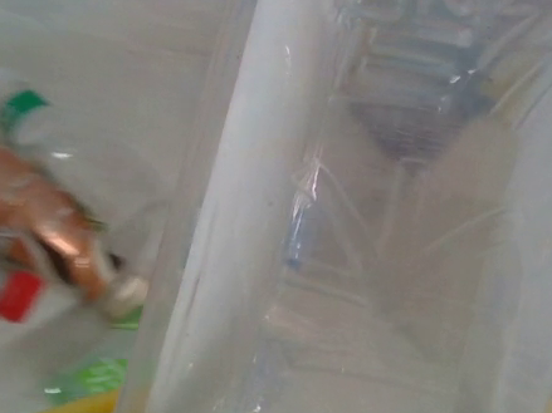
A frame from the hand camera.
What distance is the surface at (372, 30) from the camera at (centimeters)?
11.8 cm

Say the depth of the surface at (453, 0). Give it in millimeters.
117 mm

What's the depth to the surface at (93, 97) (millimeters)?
472 mm

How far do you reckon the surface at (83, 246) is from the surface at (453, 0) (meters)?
0.283 m

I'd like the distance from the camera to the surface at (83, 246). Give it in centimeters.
33.0 cm

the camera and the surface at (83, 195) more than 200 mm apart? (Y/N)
Y

